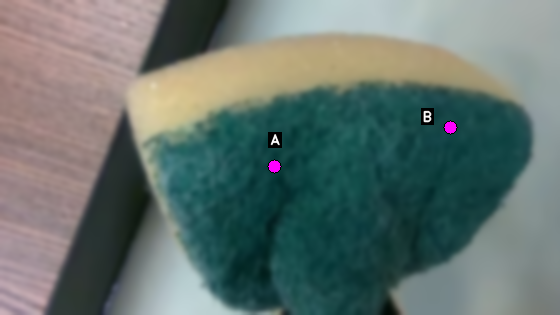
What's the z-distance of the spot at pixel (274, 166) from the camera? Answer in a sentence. Looking through the camera, the spot at pixel (274, 166) is about 0.072 meters away.
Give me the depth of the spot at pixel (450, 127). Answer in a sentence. By my estimate, the spot at pixel (450, 127) is 0.076 meters from the camera.
